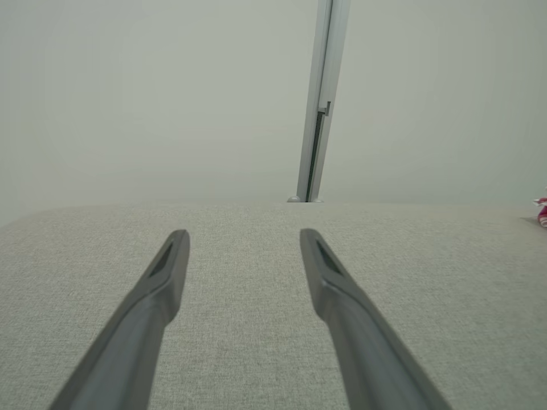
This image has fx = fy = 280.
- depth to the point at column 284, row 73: 69.6cm.
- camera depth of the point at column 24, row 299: 24.3cm.
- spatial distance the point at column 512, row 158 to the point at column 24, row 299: 112.2cm.
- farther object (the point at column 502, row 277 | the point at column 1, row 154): The point at column 1, row 154.
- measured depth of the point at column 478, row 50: 70.5cm.
